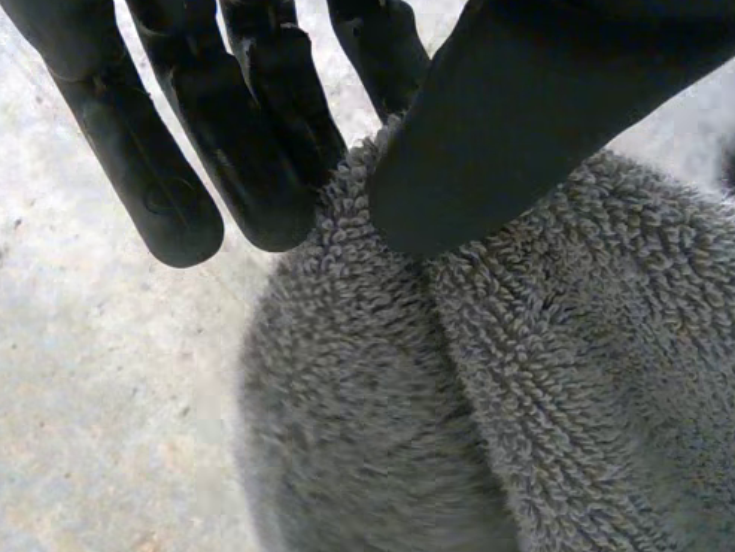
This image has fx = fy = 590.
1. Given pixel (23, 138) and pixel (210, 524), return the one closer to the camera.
pixel (210, 524)
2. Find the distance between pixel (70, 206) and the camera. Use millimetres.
691 millimetres
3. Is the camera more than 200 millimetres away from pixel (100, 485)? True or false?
true
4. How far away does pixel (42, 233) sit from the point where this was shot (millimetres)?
674 millimetres
